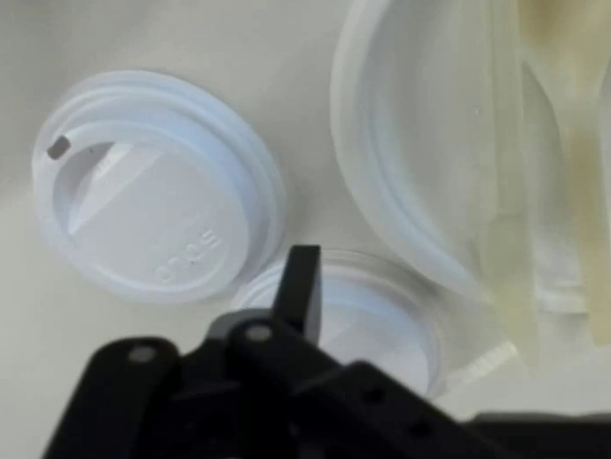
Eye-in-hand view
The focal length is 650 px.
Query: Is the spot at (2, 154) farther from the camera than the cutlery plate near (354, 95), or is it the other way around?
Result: The spot at (2, 154)
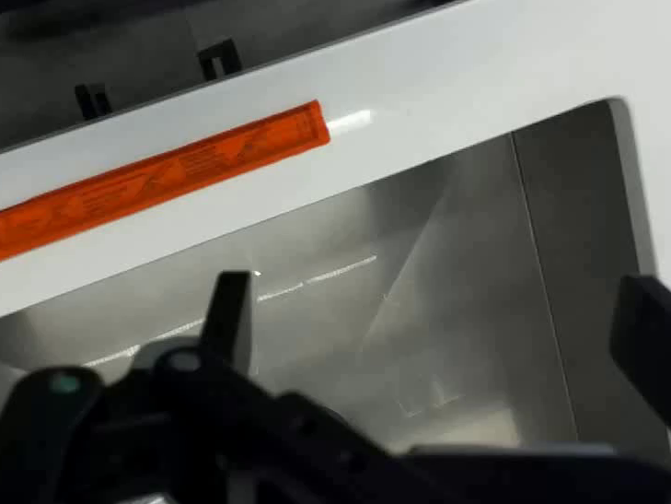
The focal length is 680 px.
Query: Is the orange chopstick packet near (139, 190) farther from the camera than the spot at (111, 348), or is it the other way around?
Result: The spot at (111, 348)
